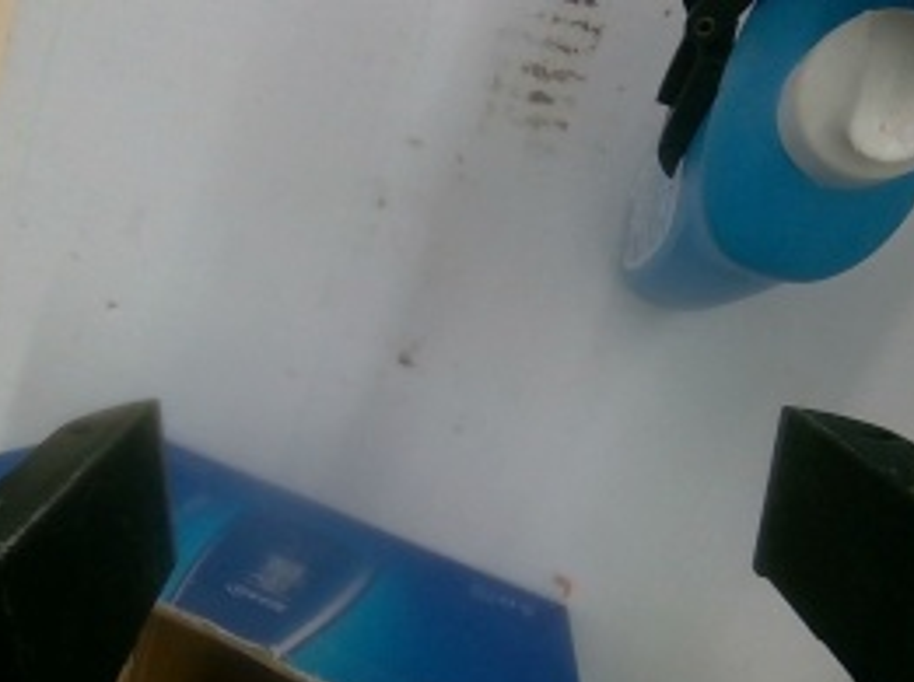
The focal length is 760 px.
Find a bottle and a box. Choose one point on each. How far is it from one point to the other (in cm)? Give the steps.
Bottle: pixel (838, 113), depth ≈ 15.0 cm
Box: pixel (302, 617), depth ≈ 26.5 cm
Offset across the image ≈ 17.6 cm
Depth offset = 26.5 − 15.0 = 11.5 cm
Total distance = √(offset across the image² + depth offset²) = √(17.6² + 11.5²) = 21.0 cm
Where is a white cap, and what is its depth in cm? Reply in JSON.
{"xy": [880, 85], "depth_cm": 14.4}
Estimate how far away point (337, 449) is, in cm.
38.4
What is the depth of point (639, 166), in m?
0.345
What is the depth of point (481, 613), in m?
0.328
